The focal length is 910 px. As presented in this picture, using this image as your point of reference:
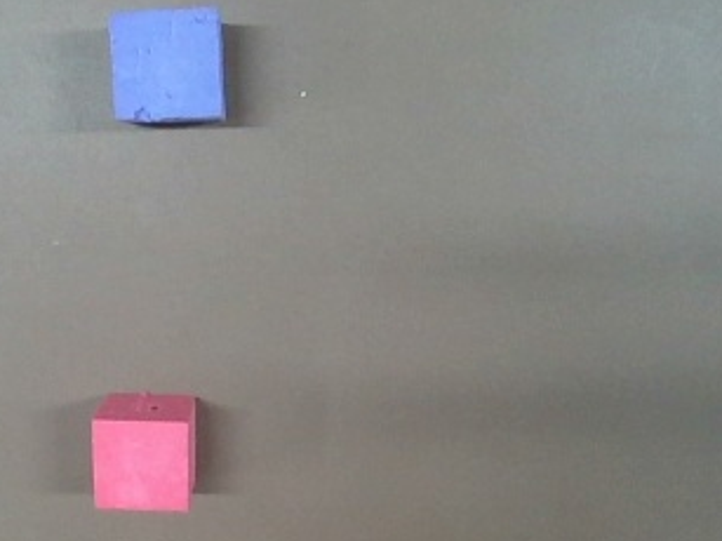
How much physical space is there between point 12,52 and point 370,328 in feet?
0.942

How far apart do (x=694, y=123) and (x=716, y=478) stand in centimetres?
23.6

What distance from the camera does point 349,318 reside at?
23.85 inches

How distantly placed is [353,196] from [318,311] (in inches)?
3.04

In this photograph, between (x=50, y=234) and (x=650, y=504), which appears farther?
(x=650, y=504)

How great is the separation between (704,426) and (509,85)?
0.262m

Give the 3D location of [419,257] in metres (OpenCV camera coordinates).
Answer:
(0.036, -0.007, 0.606)

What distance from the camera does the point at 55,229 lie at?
578 mm

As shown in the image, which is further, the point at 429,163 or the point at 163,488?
the point at 429,163

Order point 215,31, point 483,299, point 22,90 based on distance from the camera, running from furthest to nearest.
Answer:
point 483,299 > point 22,90 > point 215,31

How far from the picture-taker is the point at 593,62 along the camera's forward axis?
601mm

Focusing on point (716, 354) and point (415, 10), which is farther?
point (716, 354)

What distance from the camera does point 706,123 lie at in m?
0.614

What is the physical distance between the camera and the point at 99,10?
56.4 centimetres

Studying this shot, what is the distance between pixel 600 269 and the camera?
61.9 centimetres

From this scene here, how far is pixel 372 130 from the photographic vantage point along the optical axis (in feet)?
1.942

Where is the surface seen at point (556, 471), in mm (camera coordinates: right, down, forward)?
(131, 138, 634)

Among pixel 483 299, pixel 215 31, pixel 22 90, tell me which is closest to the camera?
pixel 215 31

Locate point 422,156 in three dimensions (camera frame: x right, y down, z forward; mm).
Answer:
(36, -70, 597)

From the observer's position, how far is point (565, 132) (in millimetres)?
605

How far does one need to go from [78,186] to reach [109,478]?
0.188 metres

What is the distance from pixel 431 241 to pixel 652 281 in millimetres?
145

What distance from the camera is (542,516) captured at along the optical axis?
2.093ft
